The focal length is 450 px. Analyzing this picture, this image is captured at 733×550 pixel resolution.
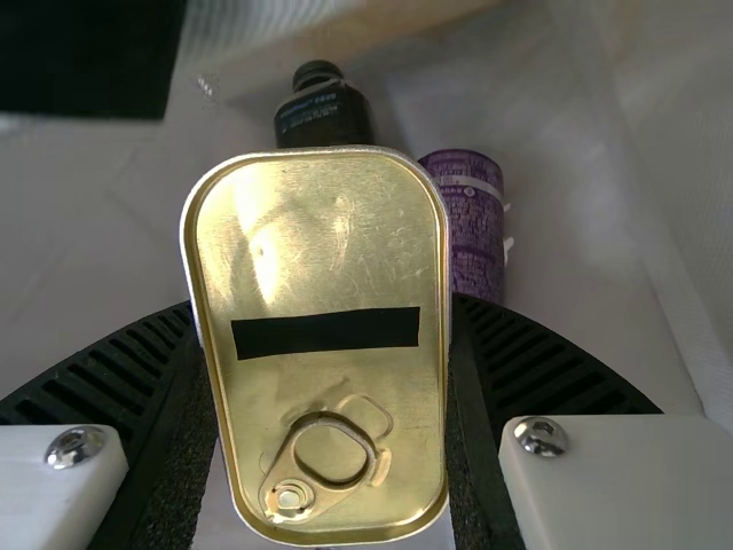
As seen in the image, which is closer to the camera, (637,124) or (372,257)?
(372,257)

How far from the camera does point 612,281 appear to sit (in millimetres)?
253

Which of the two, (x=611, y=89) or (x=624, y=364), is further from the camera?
(x=611, y=89)

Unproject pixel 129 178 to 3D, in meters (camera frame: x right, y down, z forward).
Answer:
(-0.215, -0.087, 0.405)

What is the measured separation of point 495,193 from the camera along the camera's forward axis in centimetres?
24.0

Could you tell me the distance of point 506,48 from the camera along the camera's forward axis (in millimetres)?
341

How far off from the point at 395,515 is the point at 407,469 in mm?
13

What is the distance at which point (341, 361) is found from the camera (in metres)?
0.10

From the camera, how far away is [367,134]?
28.0cm

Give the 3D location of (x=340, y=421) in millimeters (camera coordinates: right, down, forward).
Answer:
(-6, 33, 103)

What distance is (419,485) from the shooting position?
0.357ft

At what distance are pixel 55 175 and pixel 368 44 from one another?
0.32 metres

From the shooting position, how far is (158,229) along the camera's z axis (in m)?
0.38

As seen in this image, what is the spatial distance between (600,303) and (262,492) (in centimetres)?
21.5

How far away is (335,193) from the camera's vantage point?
93 millimetres

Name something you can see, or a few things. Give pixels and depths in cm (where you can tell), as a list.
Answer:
- bottle [322, 118]: 28.0 cm
- tin [320, 251]: 9.5 cm
- can [469, 225]

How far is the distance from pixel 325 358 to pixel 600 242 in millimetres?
223

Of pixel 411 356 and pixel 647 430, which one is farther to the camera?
pixel 411 356
